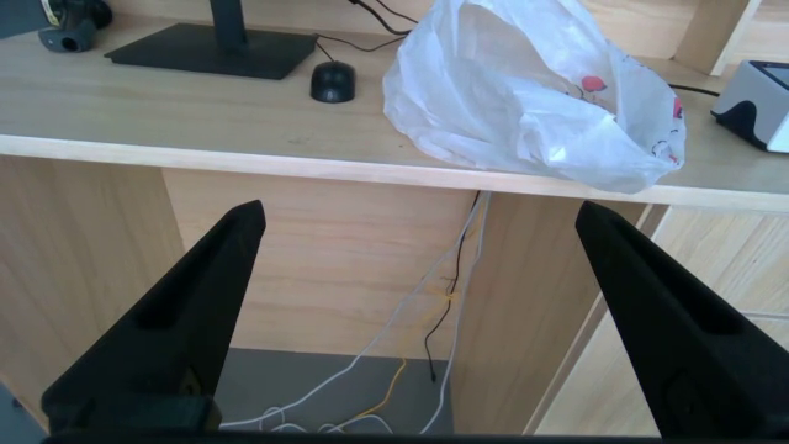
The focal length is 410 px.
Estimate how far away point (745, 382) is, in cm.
6.9
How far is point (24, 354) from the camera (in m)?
0.617
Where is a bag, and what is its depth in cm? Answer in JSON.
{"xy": [519, 96], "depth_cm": 26.3}
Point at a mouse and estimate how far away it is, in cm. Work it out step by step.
Position in the image: (333, 88)
Edges: (311, 82), (354, 82)
Apparent size = 354 - 311 = 43 px
Actual size: about 4.8 cm
Distance = focal length * actual size / apparent size = 410 * 4.8 / 43 = 45.8 cm
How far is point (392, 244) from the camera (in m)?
1.004
